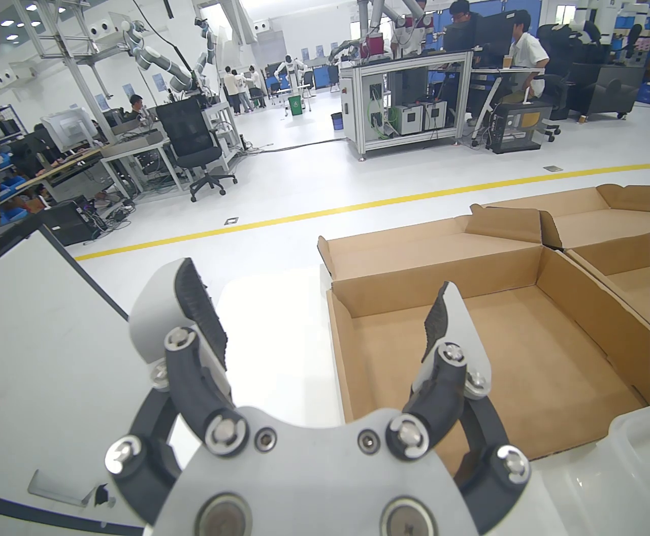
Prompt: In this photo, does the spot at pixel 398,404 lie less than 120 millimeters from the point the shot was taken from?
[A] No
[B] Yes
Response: [A]

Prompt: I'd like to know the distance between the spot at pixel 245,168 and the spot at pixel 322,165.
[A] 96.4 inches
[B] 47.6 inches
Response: [B]

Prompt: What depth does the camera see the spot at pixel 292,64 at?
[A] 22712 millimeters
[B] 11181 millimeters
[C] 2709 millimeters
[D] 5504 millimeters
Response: [D]

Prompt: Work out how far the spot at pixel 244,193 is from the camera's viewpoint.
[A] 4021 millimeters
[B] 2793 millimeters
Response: [B]

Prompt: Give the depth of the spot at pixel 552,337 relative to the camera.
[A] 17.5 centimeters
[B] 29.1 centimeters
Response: [B]

